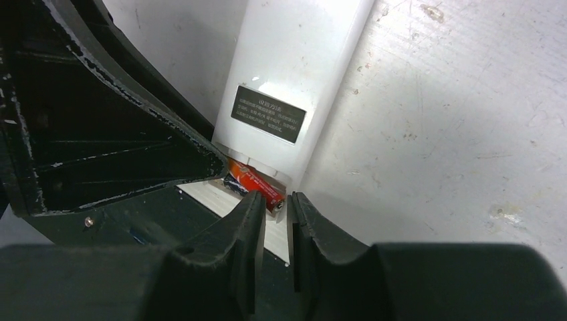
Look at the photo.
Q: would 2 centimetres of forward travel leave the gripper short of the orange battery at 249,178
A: nope
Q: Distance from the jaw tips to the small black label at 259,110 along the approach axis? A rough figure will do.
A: Ignoring sideways offset, the small black label at 259,110 is ahead of the fingertips along the approach axis by 3 centimetres.
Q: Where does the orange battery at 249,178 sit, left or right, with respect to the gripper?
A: The orange battery at 249,178 lies to the gripper's left.
